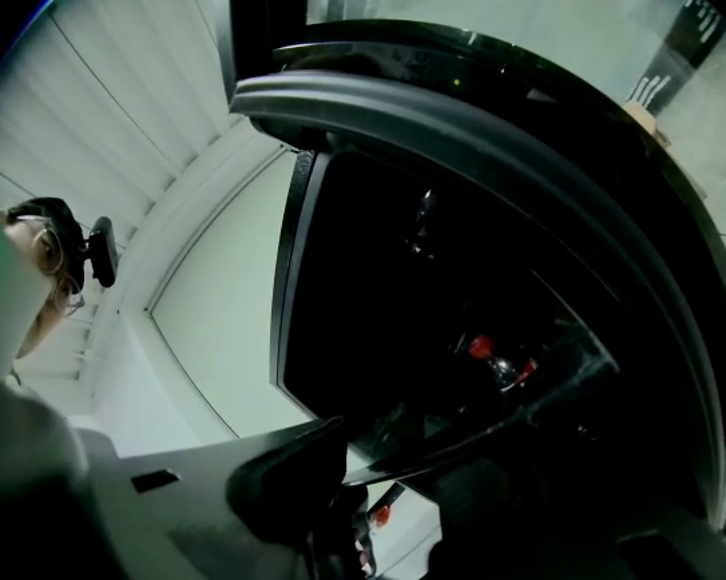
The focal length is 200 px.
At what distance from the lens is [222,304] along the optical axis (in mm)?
1079

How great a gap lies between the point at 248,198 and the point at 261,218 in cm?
26.2

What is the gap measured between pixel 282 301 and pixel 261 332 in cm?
94.3

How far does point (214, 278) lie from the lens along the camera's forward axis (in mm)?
1143

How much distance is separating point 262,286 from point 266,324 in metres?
0.210

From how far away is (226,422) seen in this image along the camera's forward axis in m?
0.868

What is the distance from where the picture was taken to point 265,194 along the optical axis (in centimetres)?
129.4

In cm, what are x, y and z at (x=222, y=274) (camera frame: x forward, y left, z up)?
(114.0, 85.8, 10.9)

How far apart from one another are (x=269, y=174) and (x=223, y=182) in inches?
12.83

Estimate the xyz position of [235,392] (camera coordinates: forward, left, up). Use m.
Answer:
(0.914, 0.685, -0.516)

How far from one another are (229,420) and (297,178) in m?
1.262

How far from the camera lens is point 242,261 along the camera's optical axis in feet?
3.750

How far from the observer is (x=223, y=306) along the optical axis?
107.2 cm

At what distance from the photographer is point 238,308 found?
1.053 meters

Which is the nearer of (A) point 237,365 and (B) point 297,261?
(B) point 297,261

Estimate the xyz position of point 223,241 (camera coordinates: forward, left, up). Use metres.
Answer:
(1.219, 0.912, 0.334)

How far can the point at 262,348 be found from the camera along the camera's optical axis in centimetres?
96.4

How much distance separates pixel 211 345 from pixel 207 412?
369 millimetres

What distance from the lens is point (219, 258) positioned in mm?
1182
